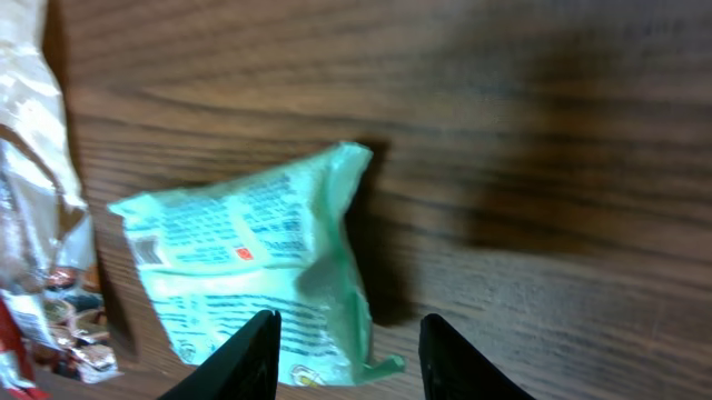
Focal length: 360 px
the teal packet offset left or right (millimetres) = left by 38
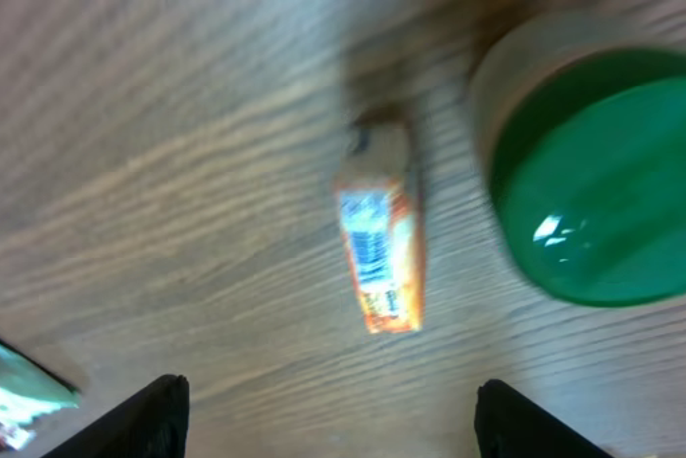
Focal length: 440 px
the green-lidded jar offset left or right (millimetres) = right by 63
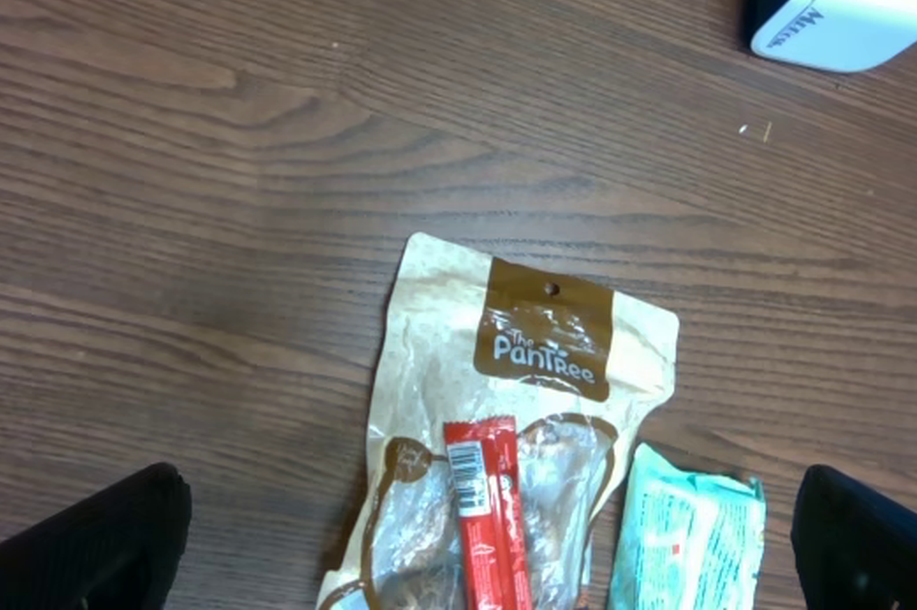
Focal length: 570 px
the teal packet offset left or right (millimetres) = right by 104
